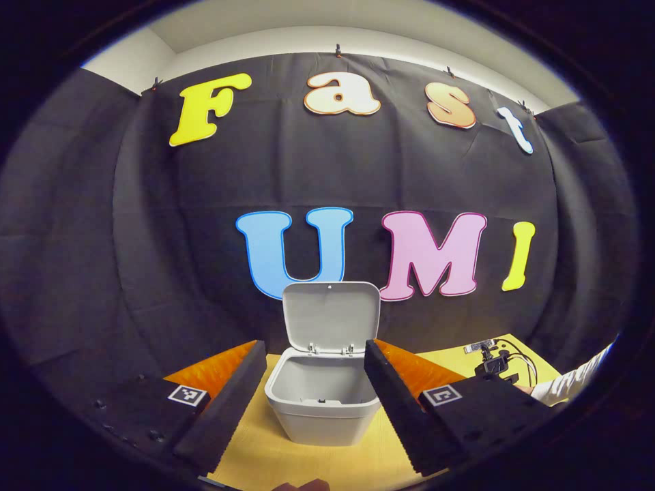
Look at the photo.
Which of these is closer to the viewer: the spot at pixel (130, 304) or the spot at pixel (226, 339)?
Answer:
spot at pixel (130, 304)
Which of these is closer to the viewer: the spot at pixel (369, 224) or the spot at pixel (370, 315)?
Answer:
spot at pixel (370, 315)
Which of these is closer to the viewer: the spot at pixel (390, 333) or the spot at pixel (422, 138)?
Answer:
spot at pixel (422, 138)
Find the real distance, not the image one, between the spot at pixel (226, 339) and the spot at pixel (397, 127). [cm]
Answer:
103.0
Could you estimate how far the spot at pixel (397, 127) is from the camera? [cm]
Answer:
55.8
